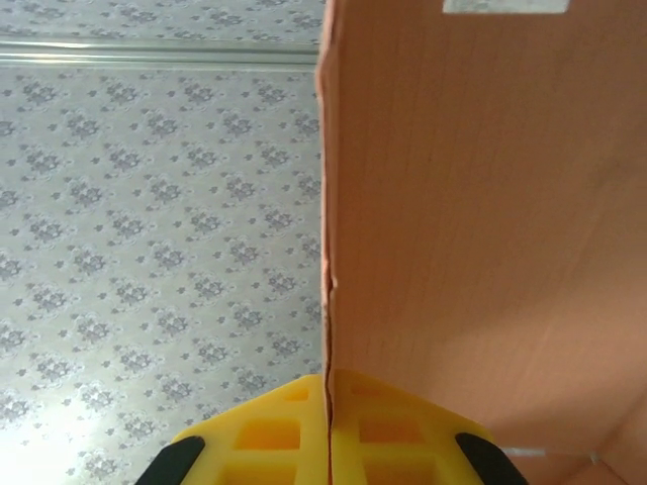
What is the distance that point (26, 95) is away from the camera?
65.0 centimetres

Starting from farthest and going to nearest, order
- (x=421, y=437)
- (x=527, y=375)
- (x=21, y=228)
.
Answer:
(x=21, y=228) → (x=527, y=375) → (x=421, y=437)

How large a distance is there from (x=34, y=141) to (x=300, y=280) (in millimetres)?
505

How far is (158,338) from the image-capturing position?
2.222 feet

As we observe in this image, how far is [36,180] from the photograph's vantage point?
651mm

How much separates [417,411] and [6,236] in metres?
0.786

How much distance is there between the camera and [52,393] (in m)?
0.647

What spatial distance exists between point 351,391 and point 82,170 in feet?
2.410

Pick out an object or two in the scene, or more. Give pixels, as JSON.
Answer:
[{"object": "thin card", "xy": [485, 202]}]

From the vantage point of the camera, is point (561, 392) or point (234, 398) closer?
point (561, 392)

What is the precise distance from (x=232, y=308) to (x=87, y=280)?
9.65 inches

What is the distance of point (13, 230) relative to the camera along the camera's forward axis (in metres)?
0.643

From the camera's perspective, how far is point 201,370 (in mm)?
688

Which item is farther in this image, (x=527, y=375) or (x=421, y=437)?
(x=527, y=375)

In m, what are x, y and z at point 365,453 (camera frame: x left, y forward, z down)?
(-0.006, 0.059, 0.032)

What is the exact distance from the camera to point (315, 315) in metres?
0.724

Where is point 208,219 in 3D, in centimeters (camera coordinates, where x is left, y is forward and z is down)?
(20.5, 69.8, -4.1)

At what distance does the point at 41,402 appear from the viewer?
644 mm
